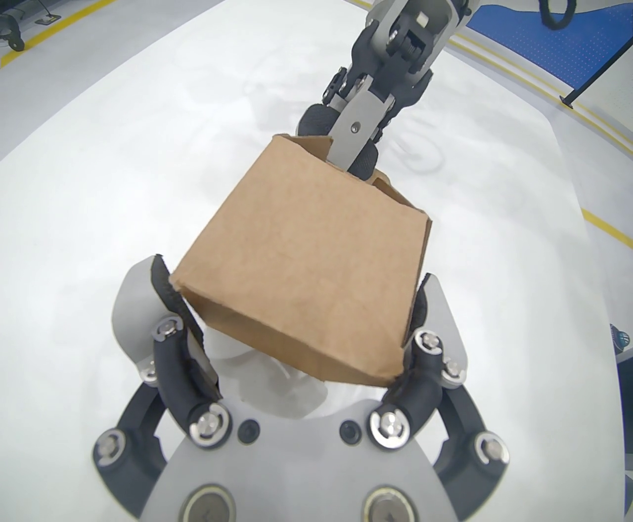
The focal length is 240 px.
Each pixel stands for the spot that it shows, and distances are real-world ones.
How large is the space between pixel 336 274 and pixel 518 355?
0.673 feet

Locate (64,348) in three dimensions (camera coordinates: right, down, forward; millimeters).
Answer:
(-129, 45, 119)

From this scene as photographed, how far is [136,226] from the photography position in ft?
0.51

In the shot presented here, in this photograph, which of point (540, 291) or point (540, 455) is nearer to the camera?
point (540, 455)

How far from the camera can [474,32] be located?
203.0 centimetres

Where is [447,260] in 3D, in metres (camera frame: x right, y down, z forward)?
(0.131, -0.004, 0.211)

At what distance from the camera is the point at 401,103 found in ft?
0.44

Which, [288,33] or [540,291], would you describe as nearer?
[540,291]

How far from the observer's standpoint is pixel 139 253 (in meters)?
0.15

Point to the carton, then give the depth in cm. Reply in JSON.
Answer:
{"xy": [306, 262], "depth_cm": 9.7}

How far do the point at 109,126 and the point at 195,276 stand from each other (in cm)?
19.2

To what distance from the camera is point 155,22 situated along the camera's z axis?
1.28 metres

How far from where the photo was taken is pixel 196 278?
0.09m

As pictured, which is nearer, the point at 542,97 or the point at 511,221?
the point at 511,221

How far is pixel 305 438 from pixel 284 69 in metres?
0.34

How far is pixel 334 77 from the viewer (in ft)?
0.53

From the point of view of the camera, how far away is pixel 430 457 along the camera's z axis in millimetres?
140

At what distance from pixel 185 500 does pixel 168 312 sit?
0.186ft
